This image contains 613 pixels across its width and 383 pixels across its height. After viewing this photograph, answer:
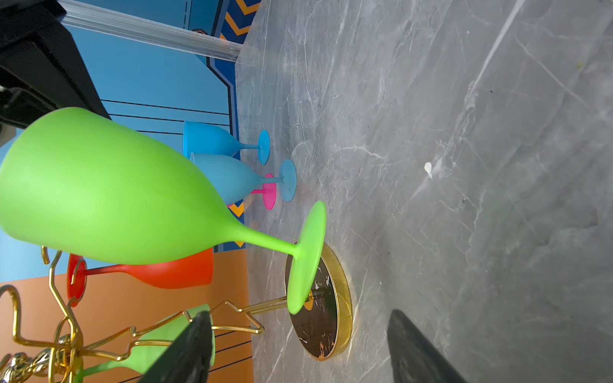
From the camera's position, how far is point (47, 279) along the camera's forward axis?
0.538 metres

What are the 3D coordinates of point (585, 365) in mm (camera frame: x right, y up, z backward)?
(159, -92, -153)

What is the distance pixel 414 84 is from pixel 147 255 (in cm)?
25.1

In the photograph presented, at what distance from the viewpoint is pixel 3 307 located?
19.77 inches

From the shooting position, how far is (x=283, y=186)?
0.485 m

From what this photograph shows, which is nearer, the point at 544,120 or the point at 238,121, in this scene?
the point at 544,120

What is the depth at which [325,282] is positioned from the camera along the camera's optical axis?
34.0cm

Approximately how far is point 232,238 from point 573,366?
8.55 inches

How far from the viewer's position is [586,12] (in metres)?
0.144

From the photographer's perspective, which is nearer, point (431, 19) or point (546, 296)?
point (546, 296)

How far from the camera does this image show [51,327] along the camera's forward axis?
1.743 ft

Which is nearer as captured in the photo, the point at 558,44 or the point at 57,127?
the point at 57,127

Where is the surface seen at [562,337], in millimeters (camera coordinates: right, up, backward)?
(154, -82, -161)

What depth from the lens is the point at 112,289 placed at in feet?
1.942

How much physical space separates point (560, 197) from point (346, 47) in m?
0.262

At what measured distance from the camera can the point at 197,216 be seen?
152 millimetres

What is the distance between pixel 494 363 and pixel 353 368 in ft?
0.589
